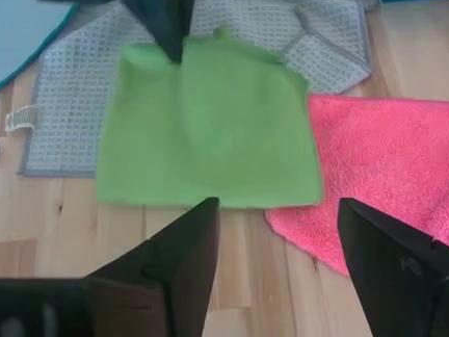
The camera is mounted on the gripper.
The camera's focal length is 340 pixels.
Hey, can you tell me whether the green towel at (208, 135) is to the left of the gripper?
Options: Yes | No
Yes
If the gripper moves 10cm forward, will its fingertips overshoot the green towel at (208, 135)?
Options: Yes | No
No
